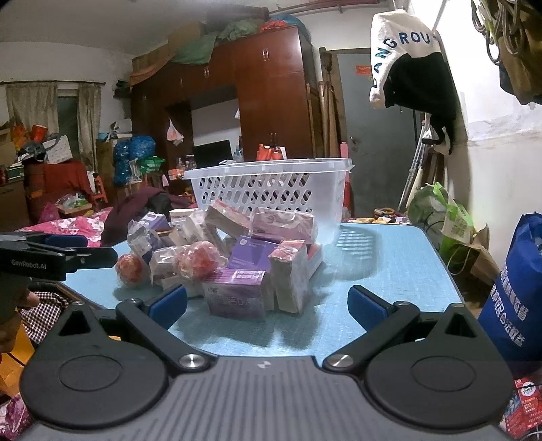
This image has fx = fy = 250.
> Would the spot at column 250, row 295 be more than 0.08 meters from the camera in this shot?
yes
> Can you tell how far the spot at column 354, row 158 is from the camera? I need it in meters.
around 2.50 meters
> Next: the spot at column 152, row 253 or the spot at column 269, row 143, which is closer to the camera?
the spot at column 152, row 253
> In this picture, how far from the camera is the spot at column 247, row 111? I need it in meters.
around 2.51 meters
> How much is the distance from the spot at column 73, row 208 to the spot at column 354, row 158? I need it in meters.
around 3.20 meters
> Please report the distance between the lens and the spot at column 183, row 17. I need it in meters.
around 2.49 meters
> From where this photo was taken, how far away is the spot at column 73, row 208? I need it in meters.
around 2.26 meters
